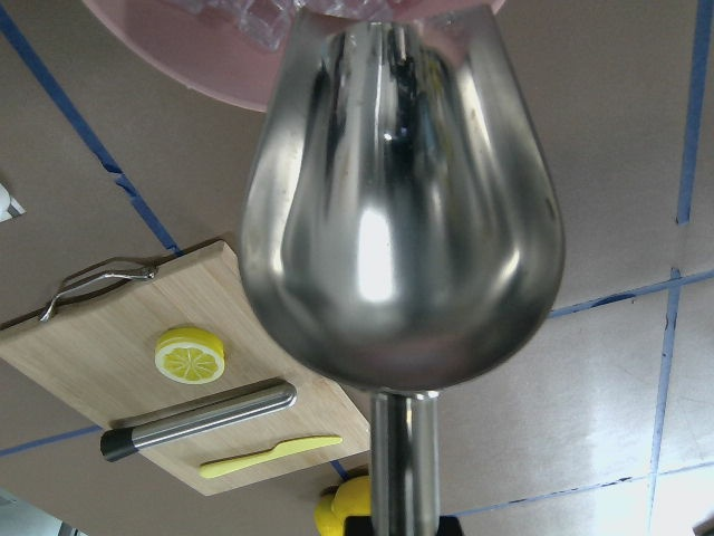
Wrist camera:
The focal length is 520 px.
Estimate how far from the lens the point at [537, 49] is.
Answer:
Approximately 32.4 cm.
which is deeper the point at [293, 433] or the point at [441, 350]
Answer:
The point at [293, 433].
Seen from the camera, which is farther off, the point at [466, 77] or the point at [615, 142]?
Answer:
The point at [615, 142].
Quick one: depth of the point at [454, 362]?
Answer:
Approximately 11.0 cm.
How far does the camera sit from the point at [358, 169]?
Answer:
Approximately 10.6 cm.
